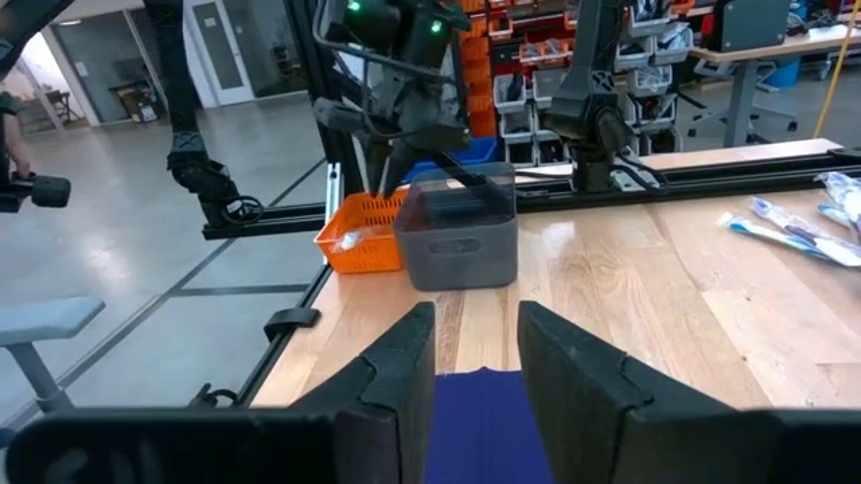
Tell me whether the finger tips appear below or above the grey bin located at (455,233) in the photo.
Below.
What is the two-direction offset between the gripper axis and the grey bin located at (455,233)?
Right 0.5 inches, down 3.6 inches.
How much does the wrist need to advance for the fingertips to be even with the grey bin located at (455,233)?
Roughly 13.0 inches.
